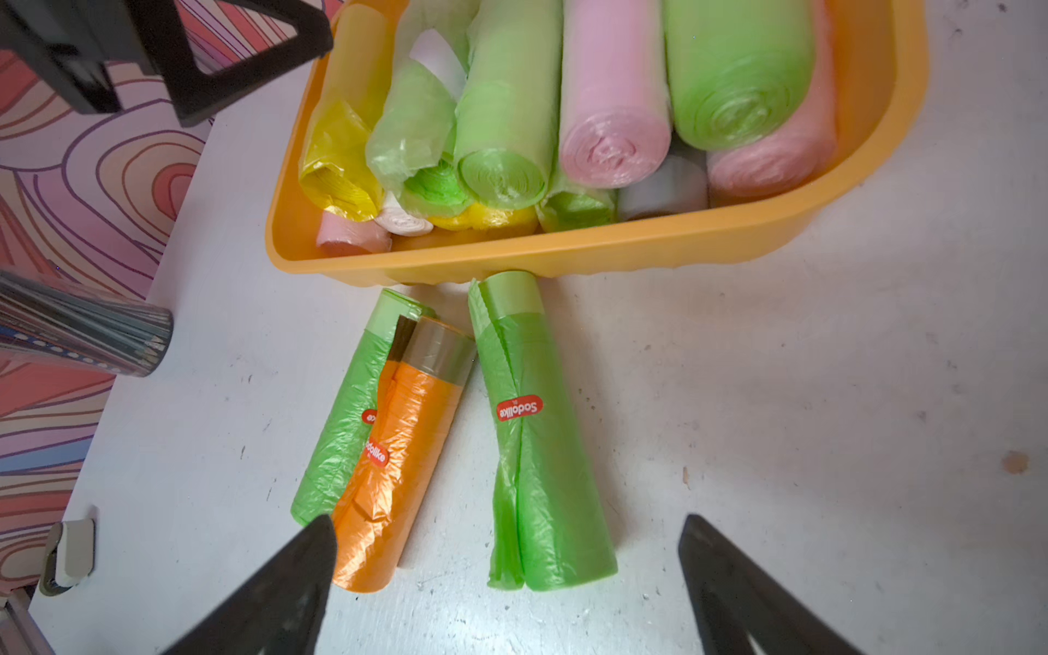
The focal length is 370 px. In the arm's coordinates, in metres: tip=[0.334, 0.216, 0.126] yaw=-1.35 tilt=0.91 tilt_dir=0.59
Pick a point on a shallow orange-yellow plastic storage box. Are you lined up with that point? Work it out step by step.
Shallow orange-yellow plastic storage box: at (882, 37)
Going straight down, the gripper lands at: (586, 512)
Error right in the image ≈ 0.129 m
Error up in the image ≈ 0.150 m
Image right, in the arm's axes = (cos(yaw), sin(yaw)) = (cos(-1.35), sin(-1.35)) = (0.219, -0.976)
Image up, in the arm's axes = (-sin(yaw), cos(yaw)) = (0.976, 0.219)
Move = error right × image right + error up × image up = 0.129 × (0.219, -0.976) + 0.150 × (0.976, 0.219) = (0.175, -0.093) m
New position = tip + move = (0.334, 0.216) + (0.175, -0.093) = (0.509, 0.123) m
Distance to move = √(0.175² + (-0.093)²) = 0.198 m
Lined up (within 0.02 m)? 0.198 ≥ 0.02, so no
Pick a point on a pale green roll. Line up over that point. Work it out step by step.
Pale green roll: at (511, 99)
Going straight down, the gripper lands at: (586, 512)
Error right in the image ≈ -0.006 m
Error up in the image ≈ 0.166 m
Image right, in the arm's axes = (cos(yaw), sin(yaw)) = (cos(-1.35), sin(-1.35)) = (0.219, -0.976)
Image up, in the arm's axes = (-sin(yaw), cos(yaw)) = (0.976, 0.219)
Move = error right × image right + error up × image up = -0.006 × (0.219, -0.976) + 0.166 × (0.976, 0.219) = (0.161, 0.042) m
New position = tip + move = (0.334, 0.216) + (0.161, 0.042) = (0.495, 0.258) m
Distance to move = √(0.161² + 0.042²) = 0.166 m
Lined up before moving (within 0.02 m)? 0.166 ≥ 0.02, so no
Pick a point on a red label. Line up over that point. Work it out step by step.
Red label: at (525, 405)
Going straight down, the gripper lands at: (586, 512)
Error right in the image ≈ -0.025 m
Error up in the image ≈ 0.045 m
Image right, in the arm's axes = (cos(yaw), sin(yaw)) = (cos(-1.35), sin(-1.35)) = (0.219, -0.976)
Image up, in the arm's axes = (-sin(yaw), cos(yaw)) = (0.976, 0.219)
Move = error right × image right + error up × image up = -0.025 × (0.219, -0.976) + 0.045 × (0.976, 0.219) = (0.038, 0.034) m
New position = tip + move = (0.334, 0.216) + (0.038, 0.034) = (0.372, 0.250) m
Distance to move = √(0.038² + 0.034²) = 0.051 m
Lined up before moving (within 0.02 m)? 0.051 ≥ 0.02, so no
